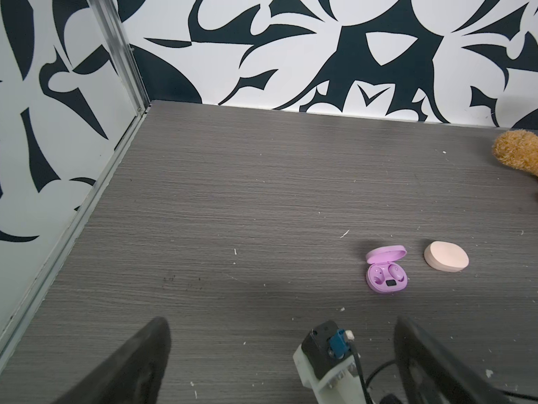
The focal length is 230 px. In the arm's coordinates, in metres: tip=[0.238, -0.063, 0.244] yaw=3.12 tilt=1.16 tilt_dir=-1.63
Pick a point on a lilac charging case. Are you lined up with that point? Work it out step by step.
Lilac charging case: at (386, 276)
Where the gripper would land, going straight down: (262, 382)
Offset right in the image ≈ 0.182 m
Offset up in the image ≈ 0.118 m
Image right, in the arm's axes = (cos(yaw), sin(yaw)) = (cos(3.12), sin(3.12)) = (-1.000, 0.022)
Image up, in the arm's axes = (-sin(yaw), cos(yaw)) = (-0.022, -1.000)
Move = offset right × image right + offset up × image up = 0.182 × (-1.000, 0.022) + 0.118 × (-0.022, -1.000) = (-0.185, -0.114) m
Goal = tip + move = (0.238, -0.063) + (-0.185, -0.114) = (0.053, -0.177) m
Length of the move = √((-0.185)² + (-0.114)²) = 0.217 m
Lined up (within 0.02 m)? 0.217 ≥ 0.02, so no
